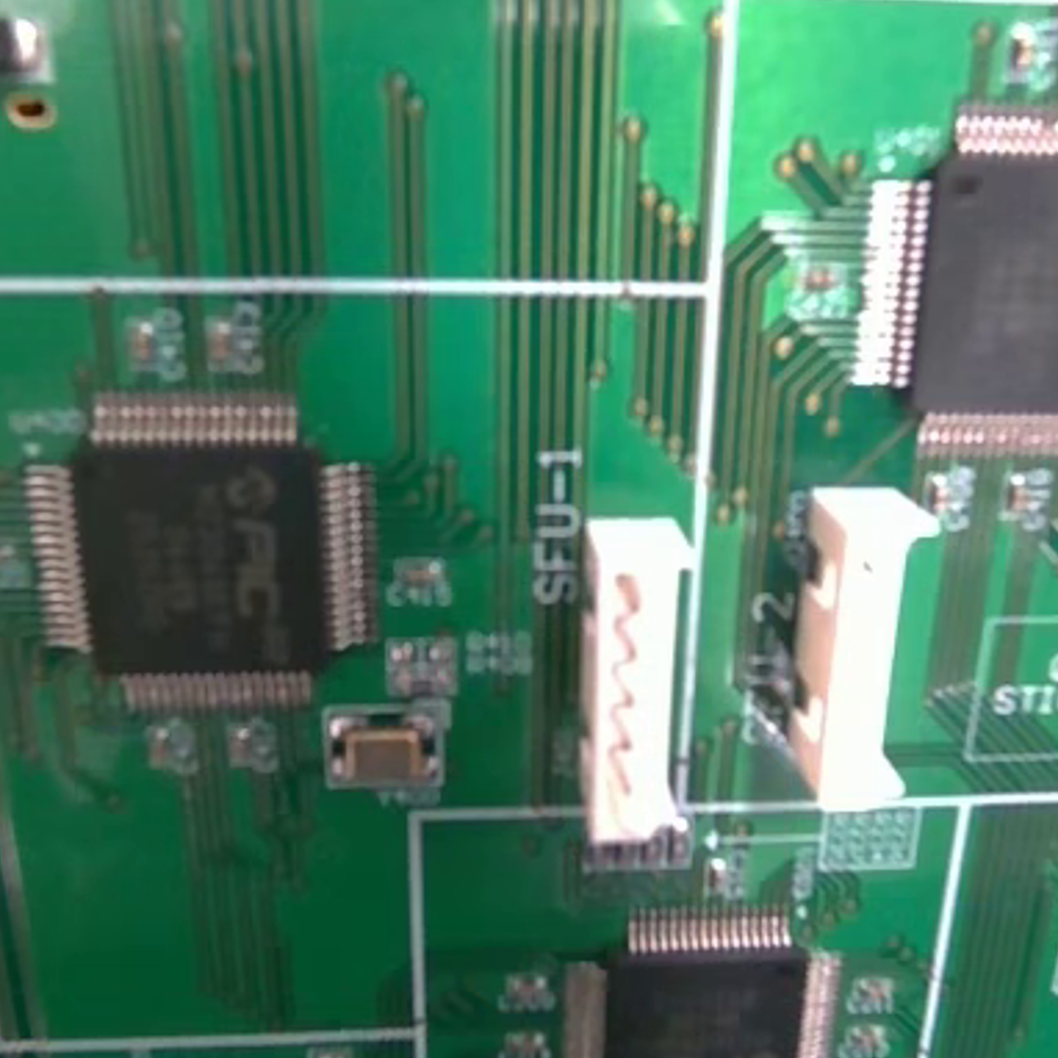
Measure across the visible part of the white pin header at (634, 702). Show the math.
Real size ≈ 1.4 cm
Edge pixels: (631, 846), (638, 520)
Apparent size = √((638 − 631)² + (846 − 520)²) = 326 px
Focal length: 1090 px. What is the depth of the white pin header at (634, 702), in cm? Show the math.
Distance = focal length × real size ÷ apparent size = 1090 × 1.4 ÷ 326 = 4.7 cm
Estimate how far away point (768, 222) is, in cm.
4.3
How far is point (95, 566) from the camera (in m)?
0.045
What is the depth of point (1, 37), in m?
0.038
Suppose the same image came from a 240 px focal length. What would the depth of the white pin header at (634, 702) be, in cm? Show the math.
Distance = focal length × real size ÷ apparent size = 240 × 1.4 ÷ 326 = 1.0 cm
